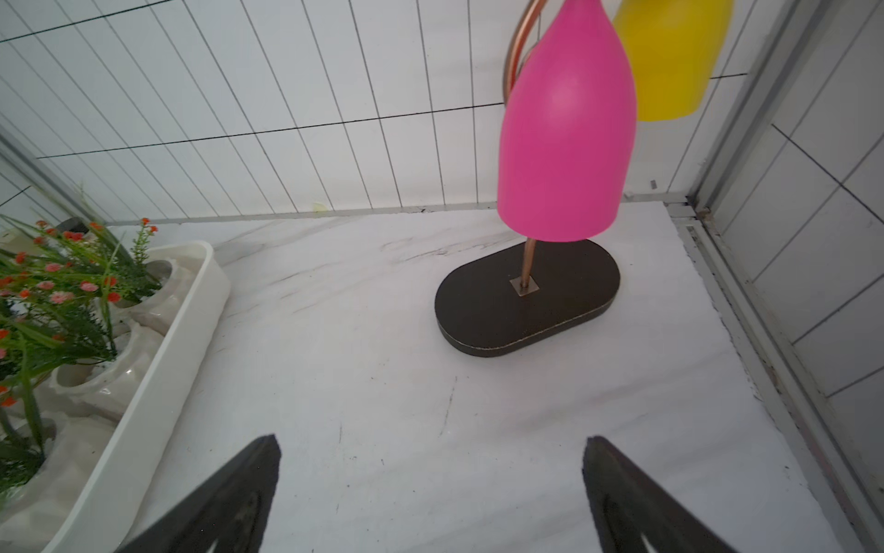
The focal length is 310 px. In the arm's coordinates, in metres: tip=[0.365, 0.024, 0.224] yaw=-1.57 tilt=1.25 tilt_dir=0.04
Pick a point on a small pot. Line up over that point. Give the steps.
Small pot: pixel (108, 392)
Spot straight below the gripper: (467, 546)
Error right in the image ~ -0.345 m
Error up in the image ~ 0.107 m
Image right, in the arm's axes = (cos(yaw), sin(yaw)) = (cos(-1.57), sin(-1.57)) = (0.001, -1.000)
Image up, in the arm's axes = (-sin(yaw), cos(yaw)) = (1.000, 0.001)
Move = error right * image right + error up * image up = -0.345 * (0.001, -1.000) + 0.107 * (1.000, 0.001) = (0.107, 0.345) m
Target = tip + move = (0.365, 0.024) + (0.107, 0.345) = (0.472, 0.369) m
Distance to move = sqrt(0.107**2 + 0.345**2) = 0.361 m
Lined up to begin with (within 0.02 m)? 0.361 >= 0.02, so no
